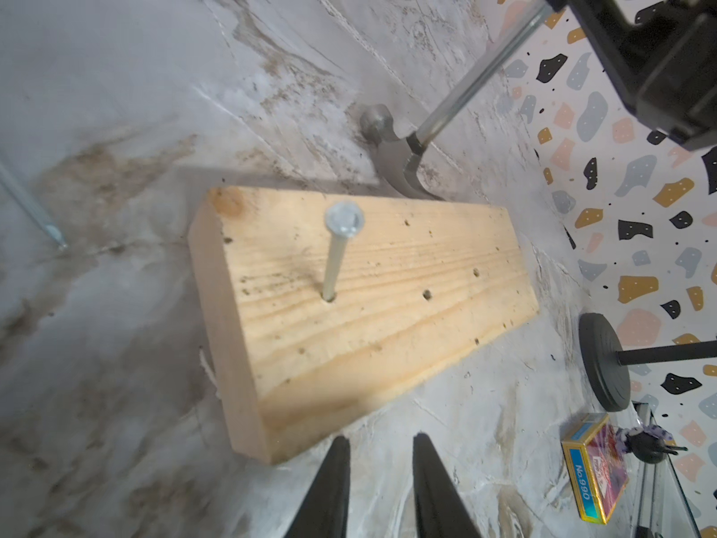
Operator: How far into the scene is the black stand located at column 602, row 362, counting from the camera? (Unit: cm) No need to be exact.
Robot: 33 centimeters.
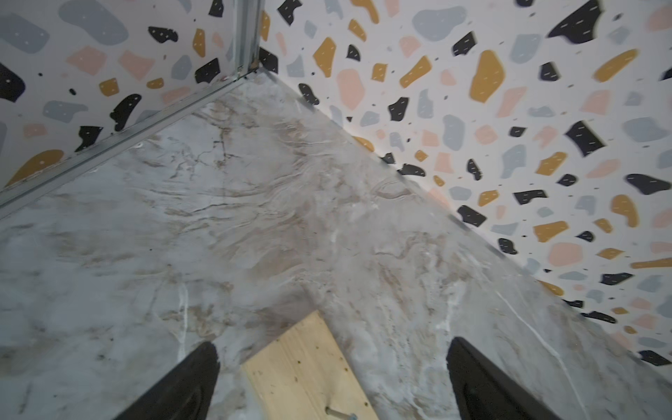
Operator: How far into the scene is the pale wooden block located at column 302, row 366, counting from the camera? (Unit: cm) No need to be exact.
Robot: 21 centimeters.
